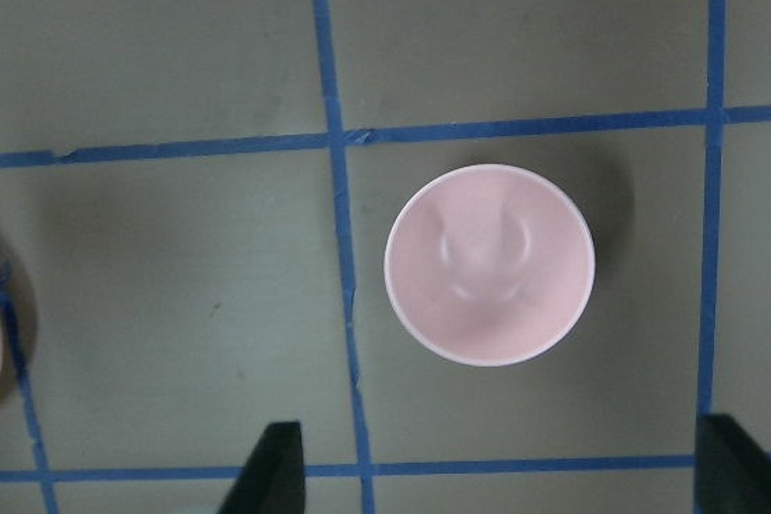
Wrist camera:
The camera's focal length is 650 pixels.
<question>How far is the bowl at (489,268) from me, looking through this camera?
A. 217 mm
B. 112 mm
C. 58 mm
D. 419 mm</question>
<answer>D. 419 mm</answer>
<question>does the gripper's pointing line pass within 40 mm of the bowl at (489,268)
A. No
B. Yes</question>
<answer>B. Yes</answer>
